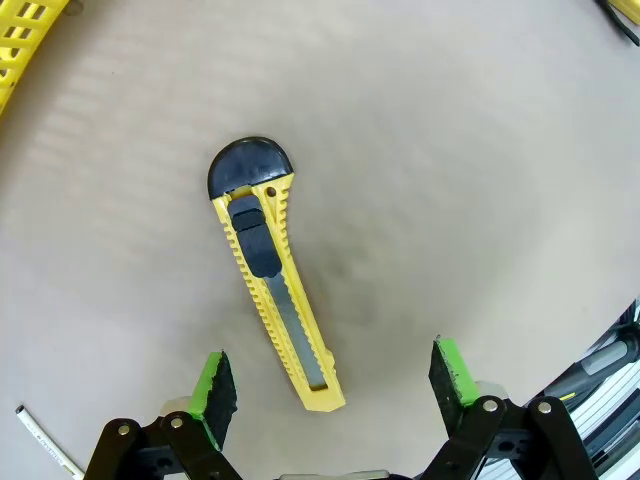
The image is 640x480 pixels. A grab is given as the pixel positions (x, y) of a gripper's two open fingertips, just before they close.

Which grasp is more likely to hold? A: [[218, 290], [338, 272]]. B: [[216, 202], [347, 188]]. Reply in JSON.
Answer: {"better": "A", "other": "slips"}

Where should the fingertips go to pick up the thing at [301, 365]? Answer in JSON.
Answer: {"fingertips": [[223, 312], [337, 253]]}

